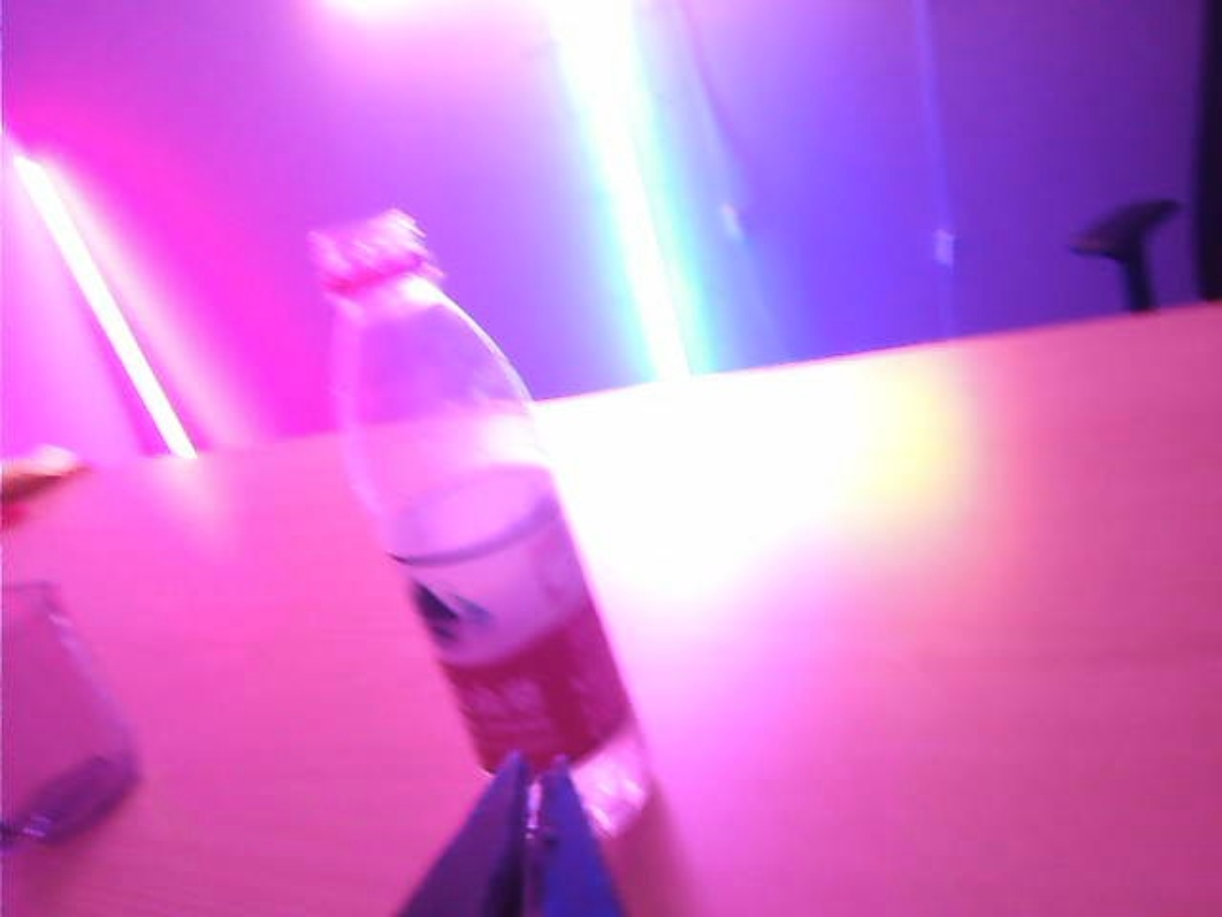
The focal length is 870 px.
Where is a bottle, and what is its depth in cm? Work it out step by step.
Location: (447, 463)
Opposite edges: (392, 556), (557, 502)
Apparent size = sqrt((557 - 392)^2 + (556 - 502)^2) = 174 px
Physical size ≈ 5.7 cm
Depth = focal length * physical size / apparent size = 870 * 5.7 / 174 = 28.5 cm
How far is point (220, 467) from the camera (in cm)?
91.2
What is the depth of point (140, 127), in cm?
210.4
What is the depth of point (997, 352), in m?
0.65
